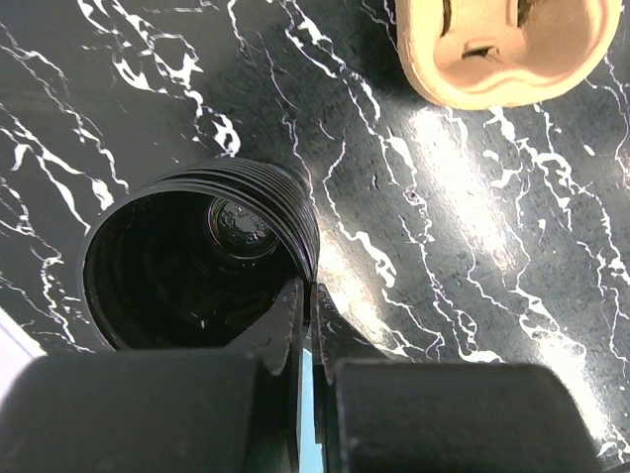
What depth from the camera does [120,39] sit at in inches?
10.25

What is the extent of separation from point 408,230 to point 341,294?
73 mm

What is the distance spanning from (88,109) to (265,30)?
13.8 cm

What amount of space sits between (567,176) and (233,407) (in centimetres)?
31.4

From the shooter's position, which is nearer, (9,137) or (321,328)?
(321,328)

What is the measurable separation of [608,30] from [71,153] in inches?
13.48

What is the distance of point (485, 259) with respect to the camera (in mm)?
300

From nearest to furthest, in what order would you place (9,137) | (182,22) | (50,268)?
(182,22) < (9,137) < (50,268)

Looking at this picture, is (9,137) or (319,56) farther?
(9,137)

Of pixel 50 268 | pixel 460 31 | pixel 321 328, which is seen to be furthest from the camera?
pixel 50 268

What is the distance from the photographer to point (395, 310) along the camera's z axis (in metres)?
0.316

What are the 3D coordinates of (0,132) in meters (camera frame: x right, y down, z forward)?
(-0.230, -0.076, 0.280)

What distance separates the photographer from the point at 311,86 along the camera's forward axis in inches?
10.49

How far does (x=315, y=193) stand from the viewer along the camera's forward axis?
0.946 ft

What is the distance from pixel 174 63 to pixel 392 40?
0.488 feet

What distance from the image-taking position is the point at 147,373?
33 mm

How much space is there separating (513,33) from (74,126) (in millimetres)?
300

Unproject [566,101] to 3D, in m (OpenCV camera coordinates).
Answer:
(0.174, -0.093, 0.265)

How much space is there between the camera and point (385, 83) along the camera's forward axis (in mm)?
265

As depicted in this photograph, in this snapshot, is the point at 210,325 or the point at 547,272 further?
the point at 547,272

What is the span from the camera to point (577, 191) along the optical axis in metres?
0.283

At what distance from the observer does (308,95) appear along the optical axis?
268 millimetres

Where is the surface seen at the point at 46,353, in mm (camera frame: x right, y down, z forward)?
(-237, 103, 336)
